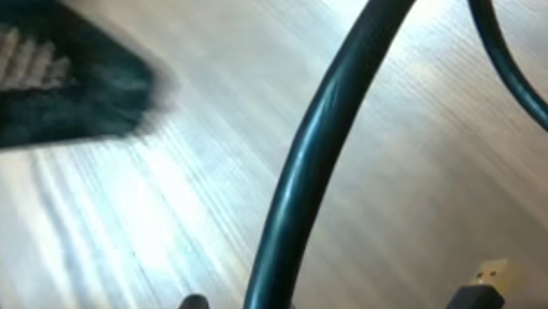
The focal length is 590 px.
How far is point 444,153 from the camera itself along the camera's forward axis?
28.2cm

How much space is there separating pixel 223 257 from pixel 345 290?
0.252 feet

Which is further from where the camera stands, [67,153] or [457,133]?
[67,153]

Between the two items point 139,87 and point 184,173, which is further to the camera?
point 184,173

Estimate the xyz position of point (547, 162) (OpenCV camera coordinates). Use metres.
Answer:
(0.118, 0.003, 0.259)

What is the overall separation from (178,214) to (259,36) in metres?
0.120

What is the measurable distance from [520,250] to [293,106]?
0.439 feet

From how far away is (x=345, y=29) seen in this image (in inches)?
12.32

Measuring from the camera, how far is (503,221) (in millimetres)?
266

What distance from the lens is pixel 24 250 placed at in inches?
17.24

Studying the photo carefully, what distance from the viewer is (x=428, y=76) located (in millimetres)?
288

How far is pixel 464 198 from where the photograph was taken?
0.904 ft

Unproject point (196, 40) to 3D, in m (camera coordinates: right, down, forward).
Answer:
(-0.050, -0.073, 0.366)

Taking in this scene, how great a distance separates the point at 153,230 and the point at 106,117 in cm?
25.6

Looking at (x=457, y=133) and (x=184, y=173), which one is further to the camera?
(x=184, y=173)

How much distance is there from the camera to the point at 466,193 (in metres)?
0.276

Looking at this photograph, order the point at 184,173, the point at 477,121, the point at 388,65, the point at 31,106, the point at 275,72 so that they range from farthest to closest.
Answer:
the point at 184,173 → the point at 275,72 → the point at 388,65 → the point at 477,121 → the point at 31,106

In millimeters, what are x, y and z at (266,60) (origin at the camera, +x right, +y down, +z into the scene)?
(-5, -55, 338)

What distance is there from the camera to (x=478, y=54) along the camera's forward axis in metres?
0.277

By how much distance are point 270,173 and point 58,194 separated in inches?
7.20

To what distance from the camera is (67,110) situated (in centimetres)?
12.5

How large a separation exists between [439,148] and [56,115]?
203 millimetres

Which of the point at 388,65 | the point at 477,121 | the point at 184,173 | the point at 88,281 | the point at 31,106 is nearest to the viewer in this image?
the point at 31,106
